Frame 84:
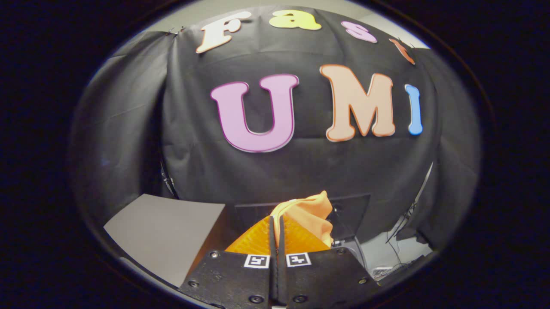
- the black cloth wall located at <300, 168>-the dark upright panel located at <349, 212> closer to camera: the dark upright panel
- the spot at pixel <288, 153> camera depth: 51.2cm
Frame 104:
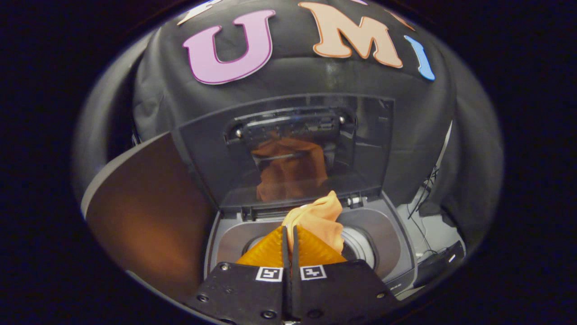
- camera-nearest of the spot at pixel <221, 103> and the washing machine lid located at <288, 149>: the washing machine lid located at <288, 149>
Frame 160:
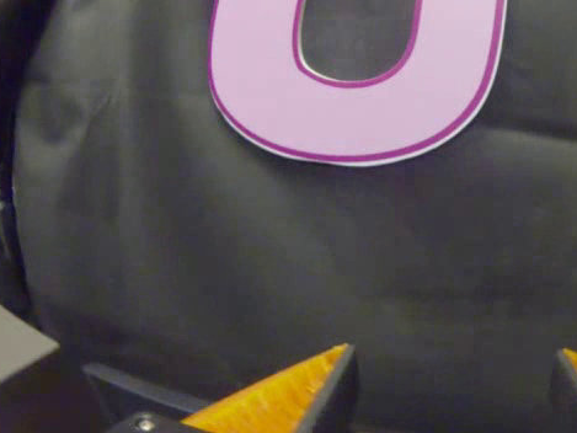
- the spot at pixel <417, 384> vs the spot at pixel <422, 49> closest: the spot at pixel <422, 49>
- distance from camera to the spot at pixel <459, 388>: 34.2cm
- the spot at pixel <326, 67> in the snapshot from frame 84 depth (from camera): 38.7cm
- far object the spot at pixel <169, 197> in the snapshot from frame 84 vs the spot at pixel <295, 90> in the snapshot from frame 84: the spot at pixel <169, 197> in the snapshot from frame 84
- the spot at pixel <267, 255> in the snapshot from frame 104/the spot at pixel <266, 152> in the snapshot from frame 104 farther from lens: the spot at pixel <266, 152> in the snapshot from frame 104
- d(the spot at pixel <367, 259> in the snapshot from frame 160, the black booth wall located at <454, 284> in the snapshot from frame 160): 8.1cm
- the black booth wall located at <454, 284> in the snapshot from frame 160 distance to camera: 32.5cm
